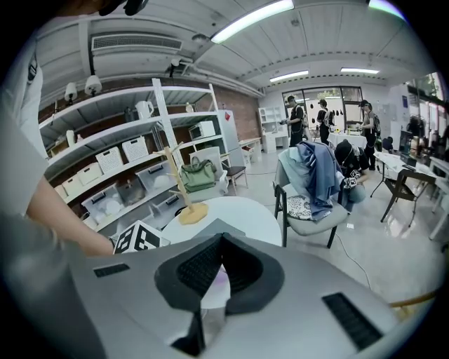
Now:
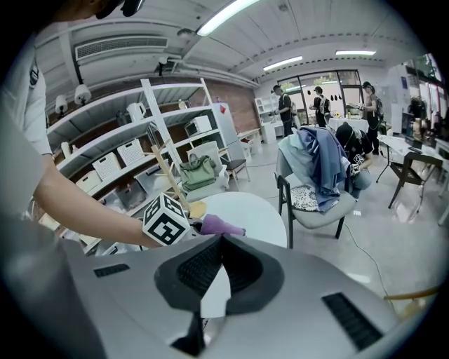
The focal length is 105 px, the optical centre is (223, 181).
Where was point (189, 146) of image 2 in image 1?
[192, 148]
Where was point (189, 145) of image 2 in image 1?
[192, 148]
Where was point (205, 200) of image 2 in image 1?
[205, 202]
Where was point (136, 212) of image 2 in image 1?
[134, 208]
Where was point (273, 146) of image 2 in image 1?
[272, 155]
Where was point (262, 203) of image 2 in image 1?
[261, 209]
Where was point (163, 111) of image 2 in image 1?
[170, 112]
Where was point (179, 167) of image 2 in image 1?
[181, 168]
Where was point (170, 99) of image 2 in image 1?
[178, 101]
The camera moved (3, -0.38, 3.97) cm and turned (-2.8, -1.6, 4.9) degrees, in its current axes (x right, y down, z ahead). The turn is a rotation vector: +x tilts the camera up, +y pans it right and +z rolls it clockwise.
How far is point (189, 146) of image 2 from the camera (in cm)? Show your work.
In image 1: (192, 148)
Lens distortion: small
Corrected for the turn = (192, 148) rotated by (2.8, 1.6, -4.9) degrees = (192, 145)
Shift in x = 192 - 189 = 3 px, too small to triangulate
Estimated depth ≈ 196.0 cm
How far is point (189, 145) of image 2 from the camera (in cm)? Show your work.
In image 1: (192, 148)
Lens distortion: small
Corrected for the turn = (192, 148) rotated by (2.8, 1.6, -4.9) degrees = (192, 145)
Shift in x = 192 - 189 = 3 px, too small to triangulate
Estimated depth ≈ 196.0 cm
